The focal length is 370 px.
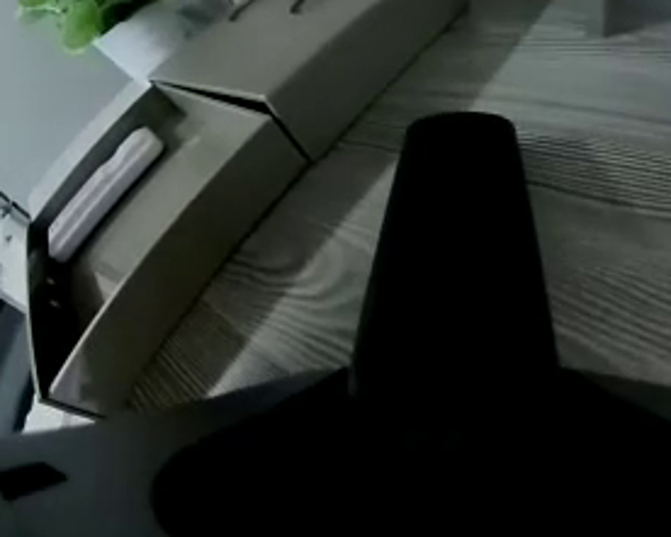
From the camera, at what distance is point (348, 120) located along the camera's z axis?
0.684ft

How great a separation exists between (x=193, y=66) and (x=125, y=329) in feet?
0.67

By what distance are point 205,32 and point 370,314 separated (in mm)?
347

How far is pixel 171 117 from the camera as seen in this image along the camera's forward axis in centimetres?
34.6

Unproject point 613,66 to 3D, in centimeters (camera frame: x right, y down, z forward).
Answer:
(14.2, -10.5, 13.6)

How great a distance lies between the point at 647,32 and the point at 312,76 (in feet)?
0.66

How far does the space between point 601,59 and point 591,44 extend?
17 mm

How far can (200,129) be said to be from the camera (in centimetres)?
29.9

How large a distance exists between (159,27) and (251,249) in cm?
37.6

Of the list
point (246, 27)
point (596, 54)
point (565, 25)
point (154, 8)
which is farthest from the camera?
point (154, 8)

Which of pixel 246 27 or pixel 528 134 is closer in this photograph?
pixel 528 134

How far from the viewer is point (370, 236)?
0.16 meters

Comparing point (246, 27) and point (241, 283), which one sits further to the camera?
point (246, 27)

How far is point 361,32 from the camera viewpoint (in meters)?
0.18

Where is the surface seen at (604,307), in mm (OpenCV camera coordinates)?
(85, 16, 100)

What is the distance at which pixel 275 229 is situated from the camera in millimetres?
196

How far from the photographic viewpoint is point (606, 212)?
0.365 ft

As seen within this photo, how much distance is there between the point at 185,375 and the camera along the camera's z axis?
0.589 feet

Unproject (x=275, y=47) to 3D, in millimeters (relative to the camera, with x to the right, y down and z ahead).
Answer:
(-43, -132, 207)

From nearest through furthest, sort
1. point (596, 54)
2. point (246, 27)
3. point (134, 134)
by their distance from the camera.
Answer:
1. point (596, 54)
2. point (246, 27)
3. point (134, 134)

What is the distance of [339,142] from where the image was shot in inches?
8.21

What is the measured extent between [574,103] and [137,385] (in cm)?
26.3

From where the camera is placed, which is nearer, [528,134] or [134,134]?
[528,134]
